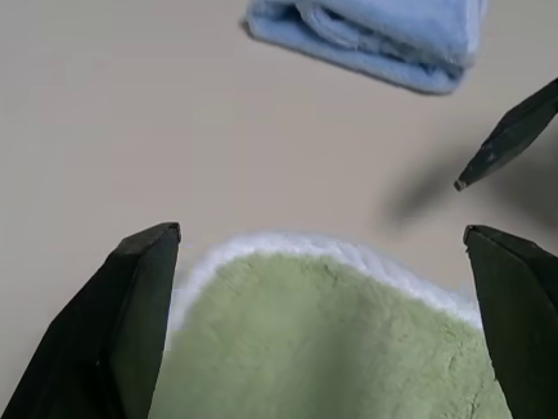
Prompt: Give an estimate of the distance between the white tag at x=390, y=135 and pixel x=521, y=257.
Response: There isn't a white tag in this view.

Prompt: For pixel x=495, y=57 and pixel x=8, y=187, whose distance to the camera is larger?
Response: I'd go with pixel x=495, y=57.

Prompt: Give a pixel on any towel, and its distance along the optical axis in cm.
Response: x=340, y=355, 19.5 centimetres

